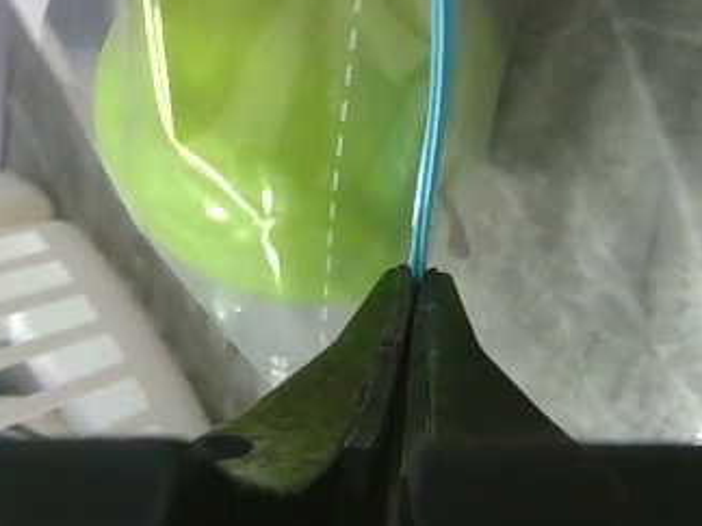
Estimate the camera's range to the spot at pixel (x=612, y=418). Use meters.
0.206

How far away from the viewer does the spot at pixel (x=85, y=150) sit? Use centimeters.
39.2

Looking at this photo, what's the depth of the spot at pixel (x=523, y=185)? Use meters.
0.206

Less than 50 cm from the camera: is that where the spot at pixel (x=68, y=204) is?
Yes

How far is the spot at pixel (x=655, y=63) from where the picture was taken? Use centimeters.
17.0

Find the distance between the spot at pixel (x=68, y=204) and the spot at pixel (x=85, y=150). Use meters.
0.041

